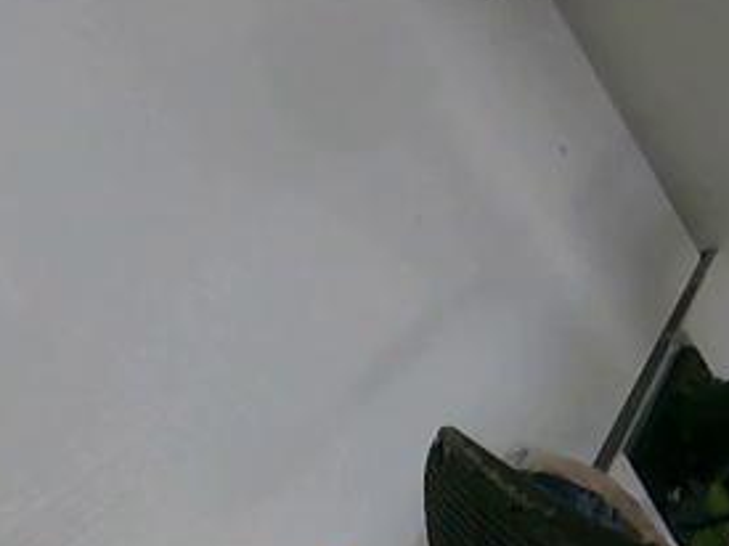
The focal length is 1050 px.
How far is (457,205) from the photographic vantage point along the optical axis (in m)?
0.687

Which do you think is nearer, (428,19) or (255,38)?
(255,38)

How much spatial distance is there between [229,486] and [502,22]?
1.801 ft

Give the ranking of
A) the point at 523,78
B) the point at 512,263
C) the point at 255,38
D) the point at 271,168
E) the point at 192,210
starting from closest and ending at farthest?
the point at 192,210, the point at 271,168, the point at 255,38, the point at 512,263, the point at 523,78

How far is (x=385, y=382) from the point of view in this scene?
0.550 m

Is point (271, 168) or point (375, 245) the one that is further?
point (375, 245)

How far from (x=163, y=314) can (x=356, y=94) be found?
25.2 cm

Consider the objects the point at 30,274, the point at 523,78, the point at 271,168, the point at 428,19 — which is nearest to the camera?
the point at 30,274

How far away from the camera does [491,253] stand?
0.700 metres

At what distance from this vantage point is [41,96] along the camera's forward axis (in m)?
0.435

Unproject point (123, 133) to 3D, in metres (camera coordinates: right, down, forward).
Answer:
(-0.110, -0.063, 0.467)

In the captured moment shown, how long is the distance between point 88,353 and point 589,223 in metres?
0.527

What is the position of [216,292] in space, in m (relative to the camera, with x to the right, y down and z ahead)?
(-0.069, 0.009, 0.475)

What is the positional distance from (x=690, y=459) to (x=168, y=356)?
465mm

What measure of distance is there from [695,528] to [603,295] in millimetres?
177

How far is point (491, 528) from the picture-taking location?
0.398 ft

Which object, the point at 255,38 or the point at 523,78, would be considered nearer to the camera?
the point at 255,38

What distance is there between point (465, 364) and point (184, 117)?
22.3cm

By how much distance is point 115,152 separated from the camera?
45.9cm

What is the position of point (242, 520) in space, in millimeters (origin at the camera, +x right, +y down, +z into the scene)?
(-51, 104, 430)

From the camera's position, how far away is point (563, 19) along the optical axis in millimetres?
1004

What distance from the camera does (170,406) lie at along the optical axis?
0.424 meters

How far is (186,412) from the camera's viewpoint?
1.410ft
